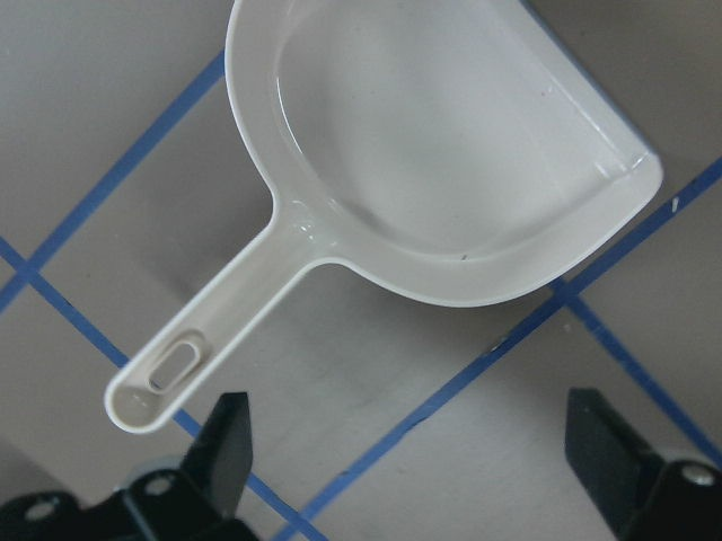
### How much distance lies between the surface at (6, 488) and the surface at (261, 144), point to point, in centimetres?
Estimated: 30.6 centimetres.

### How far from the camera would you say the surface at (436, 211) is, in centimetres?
Roughly 31.3 centimetres.

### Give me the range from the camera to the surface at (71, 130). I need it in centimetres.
Looks like 31.2 centimetres.

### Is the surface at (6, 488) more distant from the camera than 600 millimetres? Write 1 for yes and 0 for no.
0

